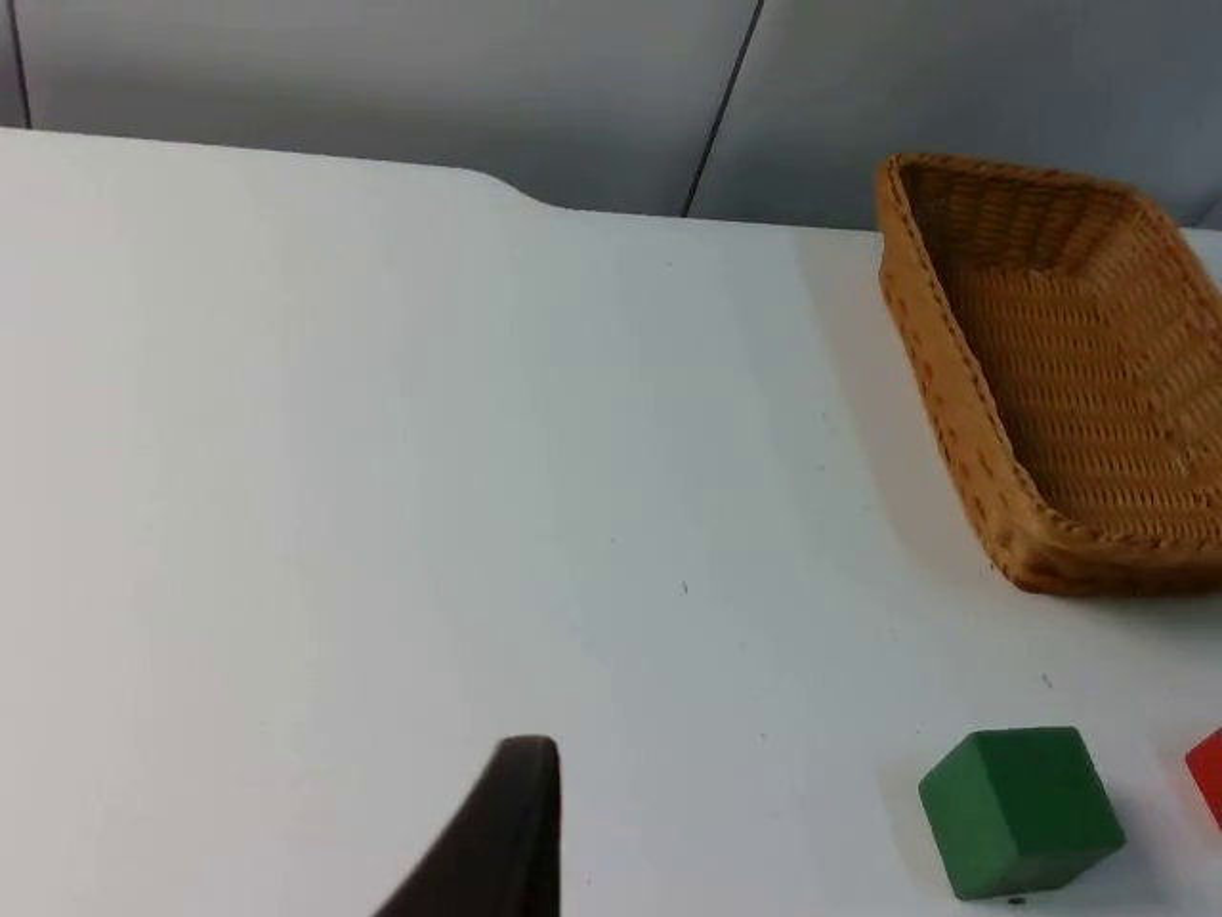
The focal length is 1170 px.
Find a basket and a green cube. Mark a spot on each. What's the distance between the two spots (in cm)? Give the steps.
Basket: pixel (1054, 306), depth ~ 74.1 cm
Green cube: pixel (1020, 812), depth ~ 44.3 cm
Difference across the image ~ 26.4 cm
Depth difference = 74.1 - 44.3 = 29.8 cm
Straight-line distance = sqrt(difference across the image**2 + depth difference**2) = sqrt(26.4**2 + 29.8**2) = 39.8 cm
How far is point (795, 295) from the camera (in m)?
0.697
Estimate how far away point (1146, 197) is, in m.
0.728
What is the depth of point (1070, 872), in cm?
46.0
